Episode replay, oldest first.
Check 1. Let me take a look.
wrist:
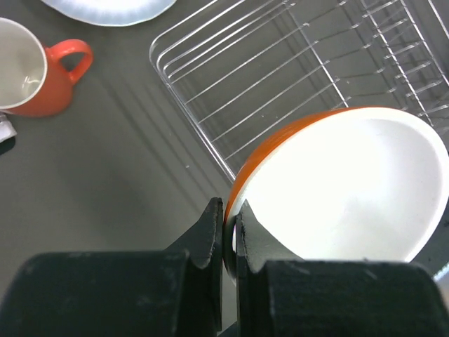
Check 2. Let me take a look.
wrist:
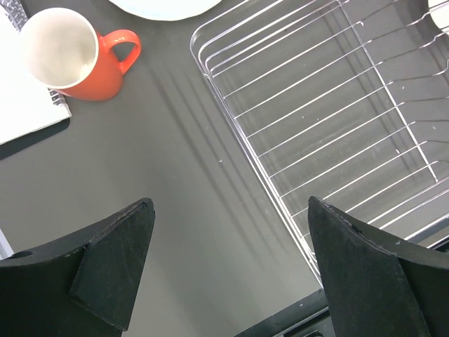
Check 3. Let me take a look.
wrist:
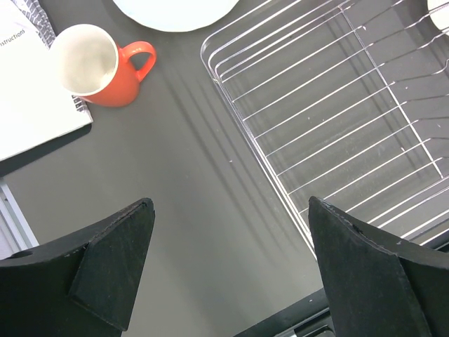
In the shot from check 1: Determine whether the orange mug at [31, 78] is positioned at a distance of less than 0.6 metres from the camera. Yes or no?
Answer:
yes
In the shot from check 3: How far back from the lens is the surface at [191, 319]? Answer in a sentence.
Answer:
The camera's distance to the surface at [191, 319] comes out to 0.405 metres.
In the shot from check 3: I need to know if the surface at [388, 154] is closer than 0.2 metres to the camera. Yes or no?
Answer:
no
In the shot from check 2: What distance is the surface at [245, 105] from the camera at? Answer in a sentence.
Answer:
The z-distance from the camera to the surface at [245, 105] is 0.381 metres.
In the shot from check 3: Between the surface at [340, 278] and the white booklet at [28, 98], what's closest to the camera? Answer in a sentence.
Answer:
Of the surface at [340, 278] and the white booklet at [28, 98], the camera is closer to the surface at [340, 278].
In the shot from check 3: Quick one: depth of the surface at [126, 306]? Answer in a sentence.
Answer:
The depth of the surface at [126, 306] is 0.112 metres.
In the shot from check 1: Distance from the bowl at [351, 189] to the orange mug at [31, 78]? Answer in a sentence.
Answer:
In the real scene, the orange mug at [31, 78] and the bowl at [351, 189] are separated by 0.381 metres, point to point.
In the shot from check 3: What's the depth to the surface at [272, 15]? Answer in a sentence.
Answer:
The camera's distance to the surface at [272, 15] comes out to 0.403 metres.
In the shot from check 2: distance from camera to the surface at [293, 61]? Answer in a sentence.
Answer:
Relative to the camera, the surface at [293, 61] sits at a depth of 0.380 metres.
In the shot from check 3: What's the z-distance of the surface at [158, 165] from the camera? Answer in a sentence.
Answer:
The camera sees the surface at [158, 165] at a depth of 0.408 metres.
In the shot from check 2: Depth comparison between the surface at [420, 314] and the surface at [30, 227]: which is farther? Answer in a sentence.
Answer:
Checking the surface at [420, 314] against the surface at [30, 227], the farther from the camera turns out to be the surface at [30, 227].
